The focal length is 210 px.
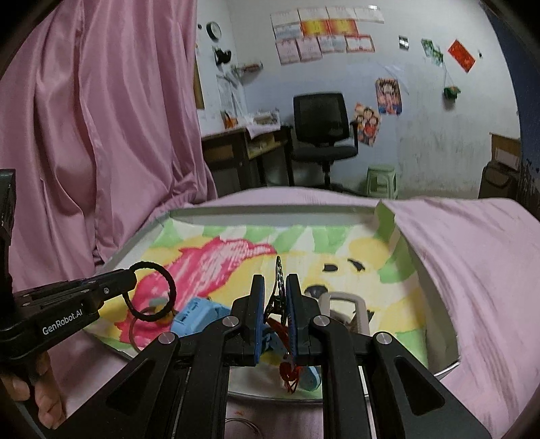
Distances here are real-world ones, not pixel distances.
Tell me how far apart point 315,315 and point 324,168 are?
61.67 inches

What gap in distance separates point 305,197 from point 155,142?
643 mm

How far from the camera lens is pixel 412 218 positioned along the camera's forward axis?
0.302 metres

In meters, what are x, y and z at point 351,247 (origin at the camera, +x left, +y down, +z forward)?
(-0.099, 0.025, 0.247)

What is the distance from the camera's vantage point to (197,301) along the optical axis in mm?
136

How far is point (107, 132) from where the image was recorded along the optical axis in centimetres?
49.6

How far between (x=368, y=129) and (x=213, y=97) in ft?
4.555

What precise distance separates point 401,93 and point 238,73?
1.594 m

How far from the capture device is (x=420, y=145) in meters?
1.534

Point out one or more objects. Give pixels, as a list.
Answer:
- thin dark chain [279,270]
- grey clip [344,304]

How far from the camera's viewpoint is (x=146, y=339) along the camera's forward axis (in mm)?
139

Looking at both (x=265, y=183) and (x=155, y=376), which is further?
(x=265, y=183)

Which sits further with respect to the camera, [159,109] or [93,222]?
[159,109]

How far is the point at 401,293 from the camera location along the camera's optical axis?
0.165 metres

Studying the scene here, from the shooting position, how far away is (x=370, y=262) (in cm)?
21.6

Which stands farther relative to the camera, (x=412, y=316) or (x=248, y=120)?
(x=248, y=120)

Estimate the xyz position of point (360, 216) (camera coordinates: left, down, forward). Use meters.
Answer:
(-0.129, -0.017, 0.286)

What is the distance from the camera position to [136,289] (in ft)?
0.666
